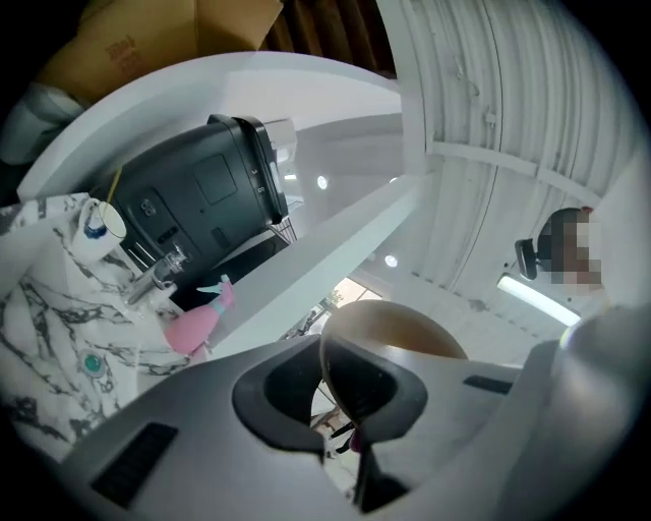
Prompt: Please determine how far apart the black machine at (202, 198) and pixel (267, 301) are. [m]
Response: Roughly 0.436 m.

Prompt: Check the photo: how much farther is pixel (227, 263) than the black machine at (202, 198) in m?
Response: About 0.427 m.

Prompt: Looking at this photo, what's the depth of pixel (438, 185) in m?
Response: Approximately 1.332 m.

Prompt: Depth estimate for pixel (447, 301), please. [m]
Response: Maybe 1.881 m.

Prompt: From this vantage point, how far off is pixel (424, 181) in m?
Response: About 1.197 m from the camera.

Prompt: Compute the norm of the vector from pixel (227, 263) to pixel (447, 301). [m]
Response: Straight line: 2.683 m.

Prompt: Depth of pixel (450, 292) from the viewer in m?
Response: It's roughly 1.938 m from the lens.

